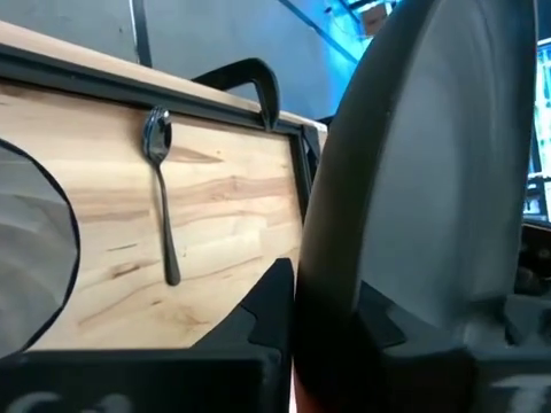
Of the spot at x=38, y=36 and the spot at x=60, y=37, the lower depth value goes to the spot at x=38, y=36.
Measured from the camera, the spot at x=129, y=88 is 32.7 centimetres away.
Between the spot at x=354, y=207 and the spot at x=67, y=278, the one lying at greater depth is the spot at x=67, y=278.
